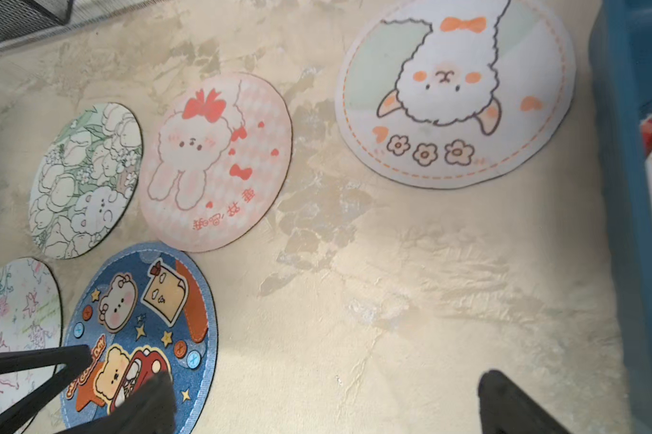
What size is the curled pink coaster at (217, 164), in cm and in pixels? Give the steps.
True size ~ 17.8 cm
Edges: (163, 241), (269, 83)
Size in pixels = sqrt((269 - 163)**2 + (241 - 83)**2) = 190 px
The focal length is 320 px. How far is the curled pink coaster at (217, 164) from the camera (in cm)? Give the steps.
Distance from the camera = focal length * true size / size in pixels = 320 * 17.8 / 190 = 30.0 cm
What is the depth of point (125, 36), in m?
0.433
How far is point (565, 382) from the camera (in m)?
0.189
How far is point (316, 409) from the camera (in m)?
0.231
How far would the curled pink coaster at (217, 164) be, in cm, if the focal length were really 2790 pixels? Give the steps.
Distance from the camera = focal length * true size / size in pixels = 2790 * 17.8 / 190 = 261.4 cm
